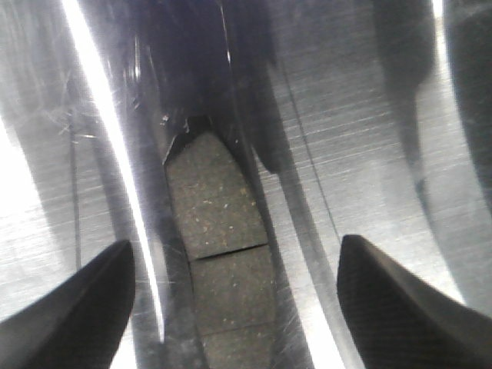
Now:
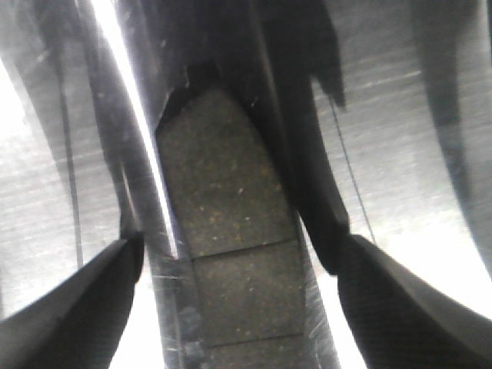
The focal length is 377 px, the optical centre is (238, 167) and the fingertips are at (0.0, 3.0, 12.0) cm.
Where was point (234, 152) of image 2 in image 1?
[220, 177]
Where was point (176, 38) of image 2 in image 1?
[180, 100]
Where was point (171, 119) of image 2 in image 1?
[175, 155]
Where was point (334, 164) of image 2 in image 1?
[305, 186]
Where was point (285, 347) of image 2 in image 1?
[262, 334]
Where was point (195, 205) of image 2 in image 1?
[192, 217]
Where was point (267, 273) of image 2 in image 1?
[246, 271]
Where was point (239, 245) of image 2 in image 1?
[225, 249]
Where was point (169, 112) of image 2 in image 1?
[174, 150]
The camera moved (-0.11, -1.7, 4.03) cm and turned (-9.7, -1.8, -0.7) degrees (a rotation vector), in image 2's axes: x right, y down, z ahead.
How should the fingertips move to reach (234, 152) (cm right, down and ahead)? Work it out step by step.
Match in image 1: (220, 177)
Lens distortion: small
Without the rotation = (220, 177) rotated by (9.7, 1.8, 0.7) degrees = (232, 113)
Shift in y = 113 − 152 = -39 px
Pixels from centre = 113 − 167 = -54 px
Depth = (focal length × move down − pixels from centre × move ahead) / shift = (377 × (-1.7) − (-54) × 4.03) / (-39) = (-640.9 − (-217.62)) / (-39) = -423.28 / (-39) = 10.9 cm
Right of the camera = (x − centre x) × depth / focal length = (234 − 238) × 10.9 / 377 = -0.1 cm
Down from the camera = (y − centre y) × depth / focal length = (152 − 167) × 10.9 / 377 = -0.4 cm
From the fingertips = (right, down, depth) − fingertips = (-0.1, -0.4, 10.9) − (0.0, 3.0, 12.0) = (-0.1, -3.4, -1.1) cm
Between the fingers? no
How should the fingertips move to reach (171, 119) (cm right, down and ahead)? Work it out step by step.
Match in image 1: (175, 155)
Lens distortion: small
Without the rotation = (175, 155) rotated by (9.7, 1.8, 0.7) degrees = (187, 90)
Shift in y = 90 − 119 = -29 px
Pixels from centre = 90 − 167 = -77 px
Depth = (focal length × move down − pixels from centre × move ahead) / shift = (377 × (-1.7) − (-77) × 4.03) / (-29) = (-640.9 − (-310.31)) / (-29) = -330.59 / (-29) = 11.4 cm
Right of the camera = (x − centre x) × depth / focal length = (171 − 238) × 11.4 / 377 = -2.0 cm
Down from the camera = (y − centre y) × depth / focal length = (119 − 167) × 11.4 / 377 = -1.5 cm
From the fingertips = (right, down, depth) − fingertips = (-2.0, -1.5, 11.4) − (0.0, 3.0, 12.0) = (-2.0, -4.5, -0.6) cm
Between the fingers? no
